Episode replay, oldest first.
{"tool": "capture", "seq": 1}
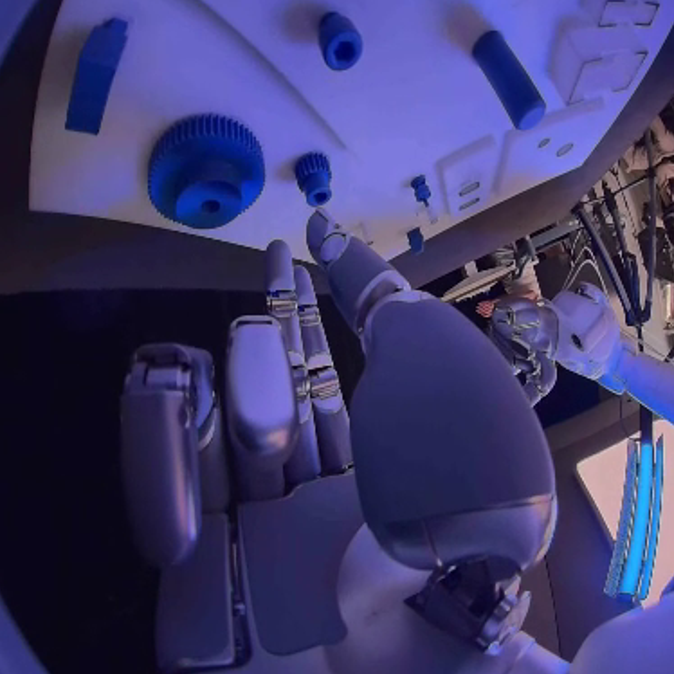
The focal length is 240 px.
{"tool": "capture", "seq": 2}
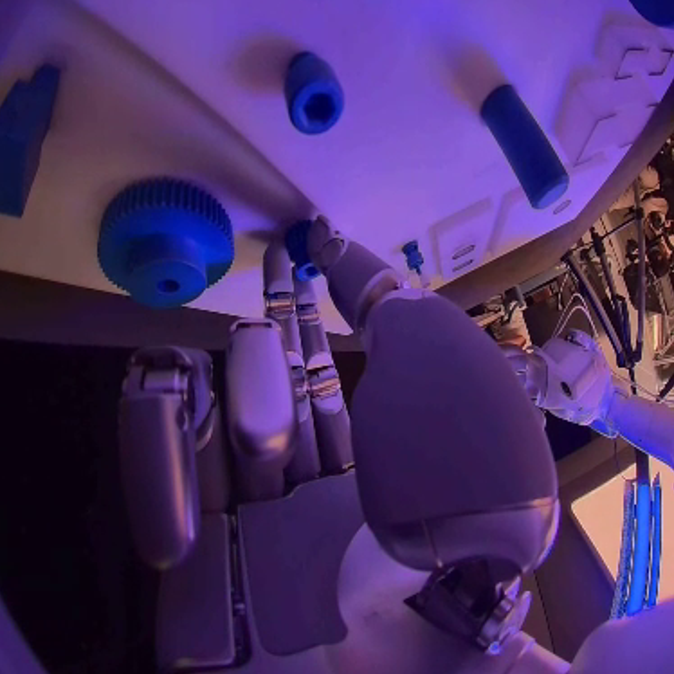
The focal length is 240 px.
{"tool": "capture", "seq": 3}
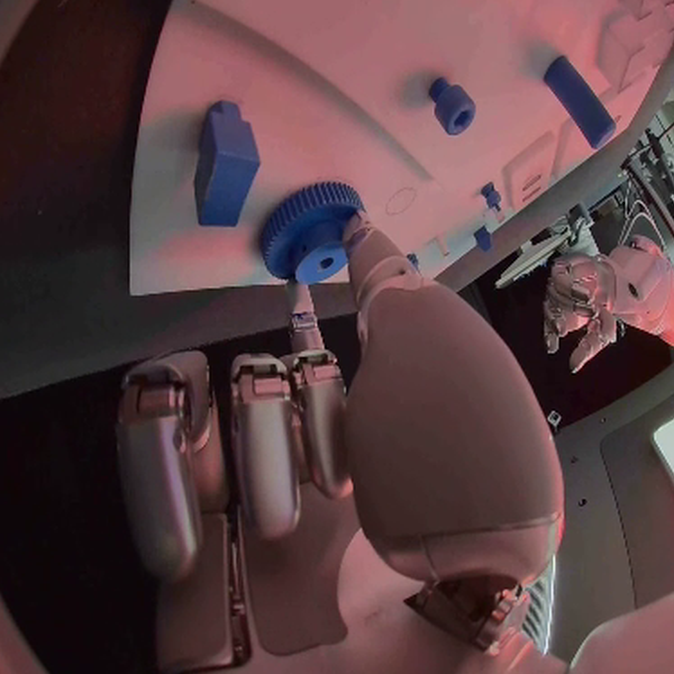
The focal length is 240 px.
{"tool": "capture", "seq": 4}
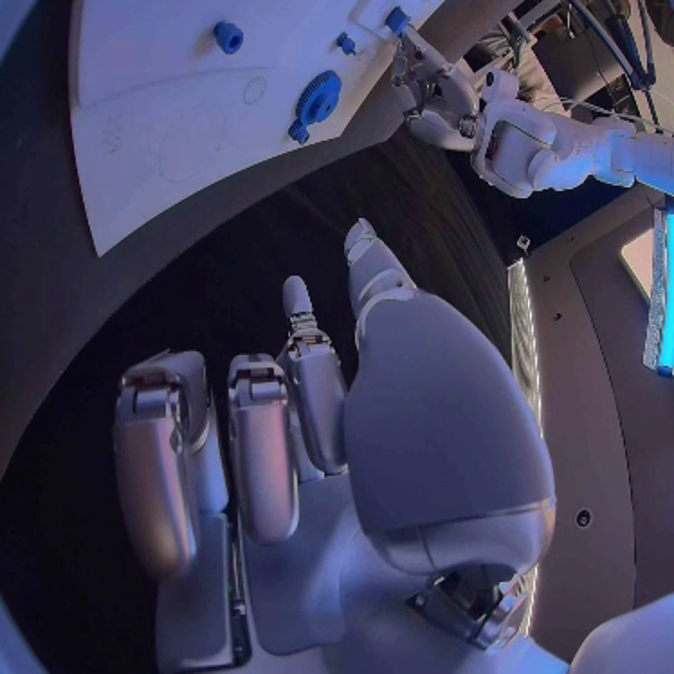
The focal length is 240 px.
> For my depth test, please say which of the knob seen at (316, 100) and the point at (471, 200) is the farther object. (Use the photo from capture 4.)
The point at (471, 200)
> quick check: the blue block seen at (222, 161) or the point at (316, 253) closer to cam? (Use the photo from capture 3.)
The blue block seen at (222, 161)
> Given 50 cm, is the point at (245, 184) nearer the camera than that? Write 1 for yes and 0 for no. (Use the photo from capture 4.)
1
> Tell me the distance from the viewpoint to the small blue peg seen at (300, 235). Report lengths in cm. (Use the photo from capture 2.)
Around 12.0 cm
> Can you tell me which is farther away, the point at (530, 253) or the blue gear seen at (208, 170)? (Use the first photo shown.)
The point at (530, 253)
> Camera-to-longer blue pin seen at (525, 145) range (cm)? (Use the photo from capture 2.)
Around 5.5 cm
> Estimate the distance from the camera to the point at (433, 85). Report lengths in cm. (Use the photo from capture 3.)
Around 6.3 cm
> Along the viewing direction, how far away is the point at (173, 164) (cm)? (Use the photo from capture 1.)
Around 8.3 cm
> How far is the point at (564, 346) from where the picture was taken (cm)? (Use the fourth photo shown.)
Around 137.9 cm
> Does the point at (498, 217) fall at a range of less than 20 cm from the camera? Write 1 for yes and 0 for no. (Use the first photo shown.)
0
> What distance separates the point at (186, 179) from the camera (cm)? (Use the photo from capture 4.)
Around 17.6 cm
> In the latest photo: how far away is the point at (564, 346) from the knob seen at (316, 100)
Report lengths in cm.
Around 216.9 cm
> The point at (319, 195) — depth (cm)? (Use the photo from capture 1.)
Around 13.6 cm
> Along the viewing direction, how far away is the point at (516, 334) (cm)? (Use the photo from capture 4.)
Around 186.6 cm
